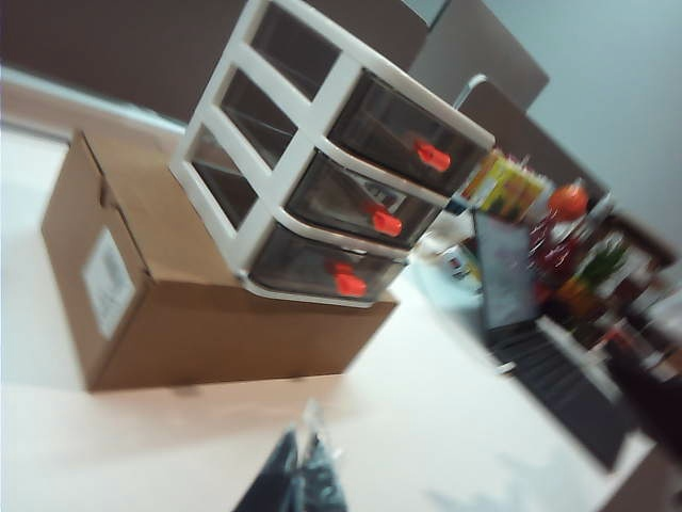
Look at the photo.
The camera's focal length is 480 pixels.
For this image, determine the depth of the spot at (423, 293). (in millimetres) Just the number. 766
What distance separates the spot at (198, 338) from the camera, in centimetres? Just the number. 30.5
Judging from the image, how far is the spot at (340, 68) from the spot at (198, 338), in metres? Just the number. 0.184
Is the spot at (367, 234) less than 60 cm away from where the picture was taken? Yes.
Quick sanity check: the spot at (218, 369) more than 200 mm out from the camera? Yes.
